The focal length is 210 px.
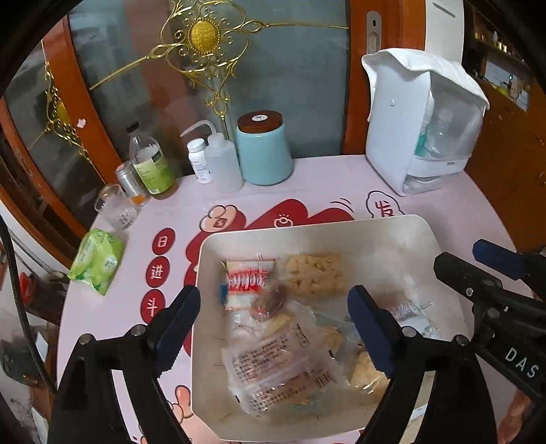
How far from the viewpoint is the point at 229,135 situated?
0.443 meters

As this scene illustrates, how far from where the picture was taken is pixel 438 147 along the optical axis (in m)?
0.289

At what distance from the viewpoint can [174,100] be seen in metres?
0.357

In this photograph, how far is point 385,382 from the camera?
0.566ft

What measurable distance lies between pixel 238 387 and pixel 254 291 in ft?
0.391

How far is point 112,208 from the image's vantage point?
37.8cm

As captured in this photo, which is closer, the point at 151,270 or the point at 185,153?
the point at 151,270

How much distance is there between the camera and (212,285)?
0.835 ft

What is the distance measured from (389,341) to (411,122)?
1.118 feet

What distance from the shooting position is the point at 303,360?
0.571 feet

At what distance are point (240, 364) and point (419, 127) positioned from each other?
1.326ft

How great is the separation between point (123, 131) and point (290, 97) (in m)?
0.410

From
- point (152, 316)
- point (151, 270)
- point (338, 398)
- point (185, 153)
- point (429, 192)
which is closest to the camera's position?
point (338, 398)

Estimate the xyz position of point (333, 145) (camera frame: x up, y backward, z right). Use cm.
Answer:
(22.6, -50.4, 16.3)

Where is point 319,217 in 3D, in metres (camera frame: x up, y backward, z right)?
(0.025, -0.368, 0.086)

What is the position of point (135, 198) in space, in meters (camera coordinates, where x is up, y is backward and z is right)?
(0.081, -0.426, -0.325)

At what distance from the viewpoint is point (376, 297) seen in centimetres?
27.0

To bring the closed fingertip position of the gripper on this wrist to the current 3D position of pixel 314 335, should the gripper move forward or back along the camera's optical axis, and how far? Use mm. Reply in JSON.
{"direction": "forward", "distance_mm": 71}

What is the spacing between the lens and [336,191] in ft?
1.326

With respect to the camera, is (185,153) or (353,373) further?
(185,153)

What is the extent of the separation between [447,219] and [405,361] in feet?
1.450

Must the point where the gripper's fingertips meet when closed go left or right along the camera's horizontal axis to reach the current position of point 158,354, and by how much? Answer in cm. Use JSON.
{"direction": "left", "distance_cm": 4.2}

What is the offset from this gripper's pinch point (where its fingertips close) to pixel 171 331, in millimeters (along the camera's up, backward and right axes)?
(-7, 57, -41)

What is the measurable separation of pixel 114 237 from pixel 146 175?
0.148 metres

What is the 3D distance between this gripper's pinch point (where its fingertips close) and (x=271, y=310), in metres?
0.109

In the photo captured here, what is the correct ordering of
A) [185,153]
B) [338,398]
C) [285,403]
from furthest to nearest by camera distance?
[185,153]
[338,398]
[285,403]

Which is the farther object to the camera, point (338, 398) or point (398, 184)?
point (398, 184)
